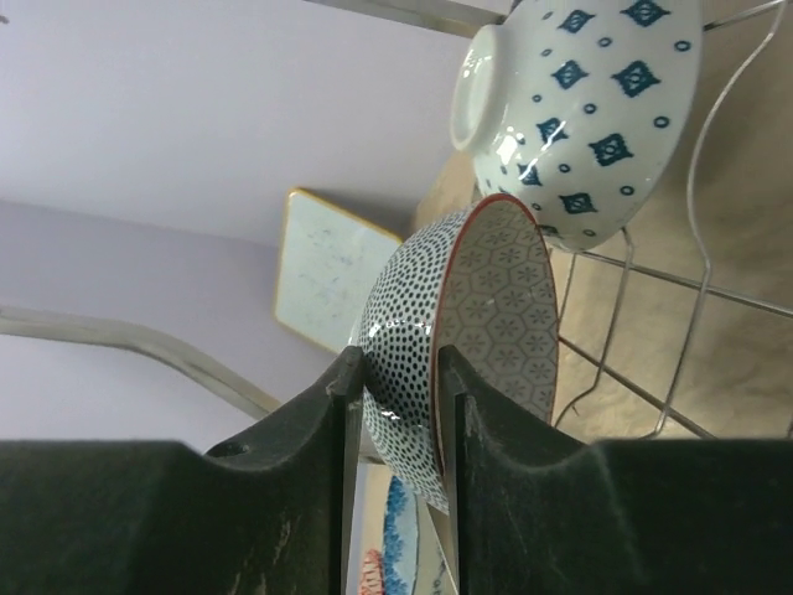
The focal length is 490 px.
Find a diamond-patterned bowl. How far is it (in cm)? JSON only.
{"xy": [574, 93], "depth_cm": 16.4}
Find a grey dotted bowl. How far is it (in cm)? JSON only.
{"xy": [466, 285], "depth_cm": 20.0}
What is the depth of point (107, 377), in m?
0.85
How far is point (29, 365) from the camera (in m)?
0.82
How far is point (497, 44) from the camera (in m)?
0.18
